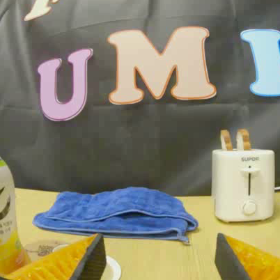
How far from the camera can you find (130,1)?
2.714ft

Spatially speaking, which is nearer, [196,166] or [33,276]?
[33,276]

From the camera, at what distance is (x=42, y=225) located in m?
0.40

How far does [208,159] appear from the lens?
706mm

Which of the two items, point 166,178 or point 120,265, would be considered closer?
point 120,265

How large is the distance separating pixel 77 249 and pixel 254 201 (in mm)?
376

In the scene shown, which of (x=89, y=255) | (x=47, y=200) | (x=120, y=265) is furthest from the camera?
(x=47, y=200)

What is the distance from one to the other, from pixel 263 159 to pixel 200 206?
24.6cm

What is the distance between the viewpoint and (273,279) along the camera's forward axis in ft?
0.23

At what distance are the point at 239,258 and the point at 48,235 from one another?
379mm

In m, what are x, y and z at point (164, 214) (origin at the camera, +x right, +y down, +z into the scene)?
(0.043, 0.162, 0.398)

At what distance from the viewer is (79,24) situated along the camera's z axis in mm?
883

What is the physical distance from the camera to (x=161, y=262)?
0.28 m

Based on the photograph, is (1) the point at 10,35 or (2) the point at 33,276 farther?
(1) the point at 10,35

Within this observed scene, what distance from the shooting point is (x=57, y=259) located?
0.10m

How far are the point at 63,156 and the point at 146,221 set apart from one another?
22.36 inches

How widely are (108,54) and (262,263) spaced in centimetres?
88.6

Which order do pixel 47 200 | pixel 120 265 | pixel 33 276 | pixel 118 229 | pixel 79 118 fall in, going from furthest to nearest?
pixel 79 118, pixel 47 200, pixel 118 229, pixel 120 265, pixel 33 276

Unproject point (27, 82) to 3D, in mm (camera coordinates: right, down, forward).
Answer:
(-537, -311, 923)

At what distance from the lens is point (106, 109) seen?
2.665 feet

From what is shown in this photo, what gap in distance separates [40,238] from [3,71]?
1055 mm

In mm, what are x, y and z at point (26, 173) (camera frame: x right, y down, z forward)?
(-513, 160, 897)

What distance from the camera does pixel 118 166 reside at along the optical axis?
79.2 centimetres
